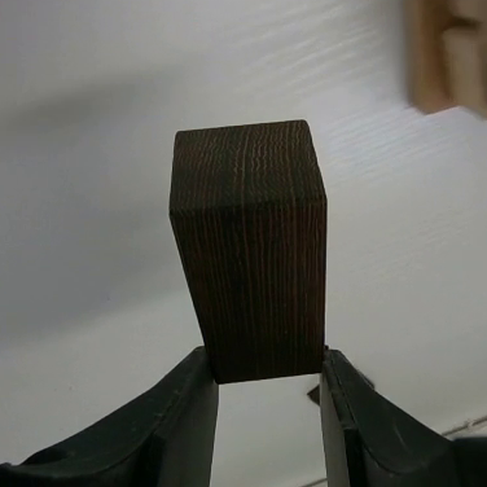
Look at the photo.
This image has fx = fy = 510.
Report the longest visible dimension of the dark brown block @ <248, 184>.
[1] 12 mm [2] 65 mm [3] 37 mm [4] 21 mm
2
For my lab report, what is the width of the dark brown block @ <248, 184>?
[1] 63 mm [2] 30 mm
2
